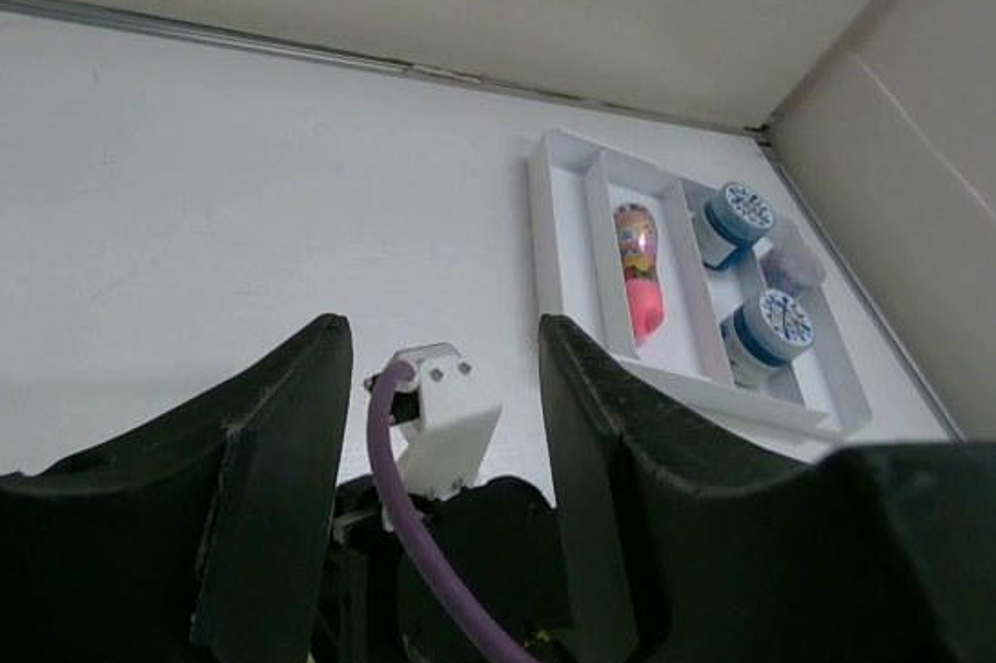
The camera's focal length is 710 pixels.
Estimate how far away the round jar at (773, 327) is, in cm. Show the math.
Physical span: about 8.0 cm
Edges: (729, 359), (802, 308)
Apparent span = sqrt((802 - 729)^2 + (359 - 308)^2) = 89 px
Distance = focal length * physical span / apparent span = 710 * 8.0 / 89 = 63.8 cm
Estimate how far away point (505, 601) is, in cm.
20.6
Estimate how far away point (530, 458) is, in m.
0.513
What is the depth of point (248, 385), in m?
0.102
